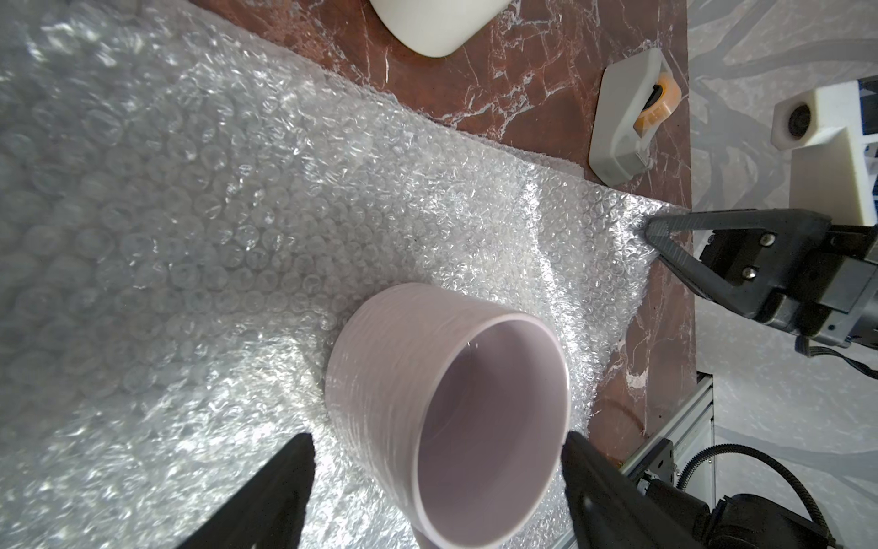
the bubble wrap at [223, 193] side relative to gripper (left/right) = Left.
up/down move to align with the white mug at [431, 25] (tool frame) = Up: 127 millimetres.
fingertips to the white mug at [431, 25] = 199 millimetres.
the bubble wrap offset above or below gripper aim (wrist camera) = Up: 54 millimetres.
